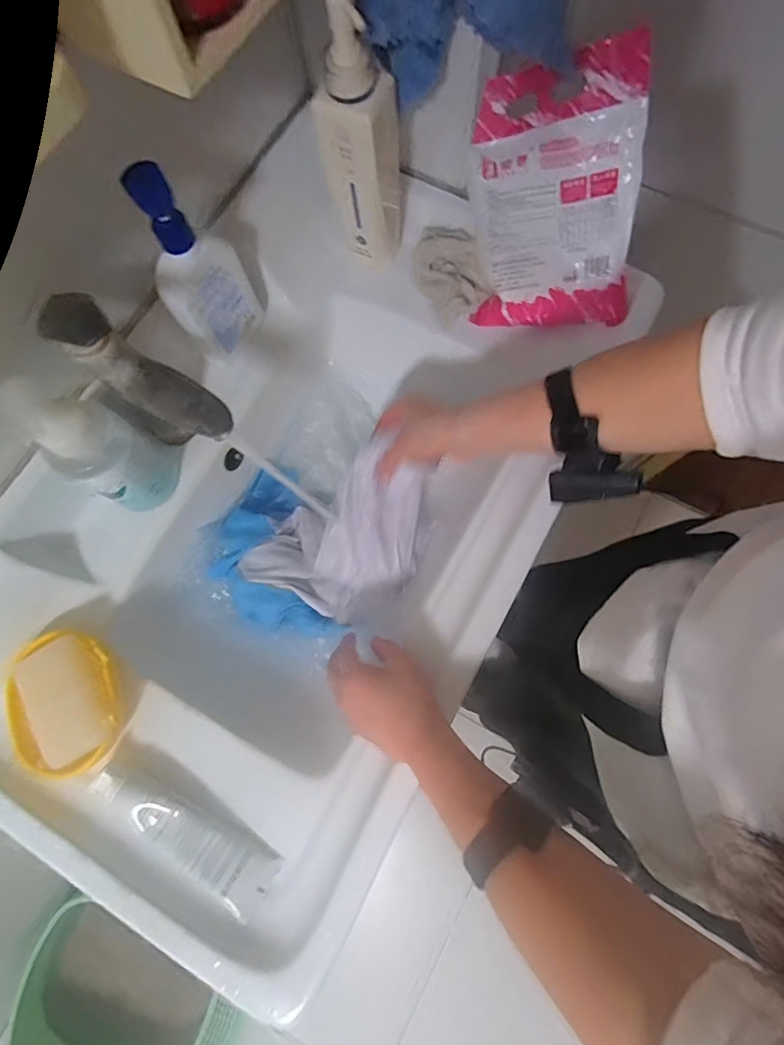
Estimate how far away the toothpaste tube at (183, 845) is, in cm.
43.2
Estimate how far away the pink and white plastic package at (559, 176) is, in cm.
49.6
